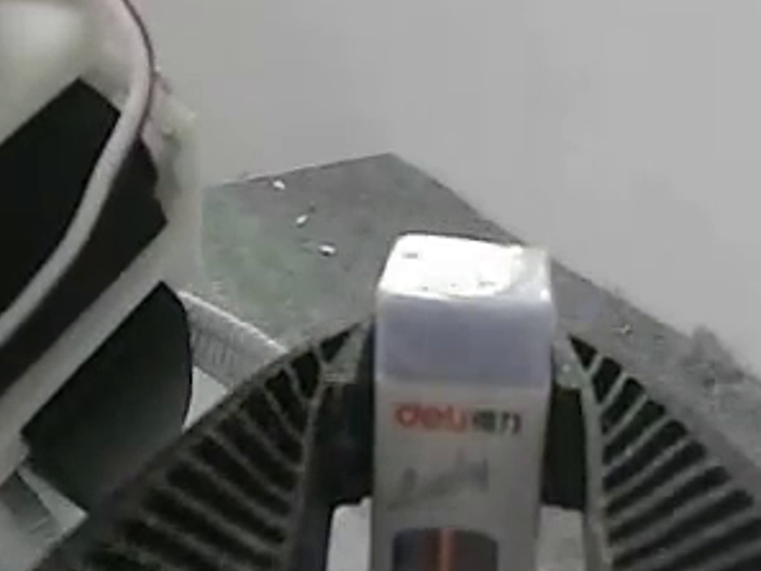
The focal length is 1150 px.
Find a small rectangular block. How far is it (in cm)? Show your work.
Location: (462, 510)
Edges: (373, 482), (545, 486)
Apparent span = sqrt((545 - 373)^2 + (486 - 482)^2) = 172 px
True span: about 1.7 cm
Depth = focal length * true span / apparent span = 1150 * 1.7 / 172 = 11.4 cm
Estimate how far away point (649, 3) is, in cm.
55.4
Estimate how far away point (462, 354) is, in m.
0.114
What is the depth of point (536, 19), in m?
0.607
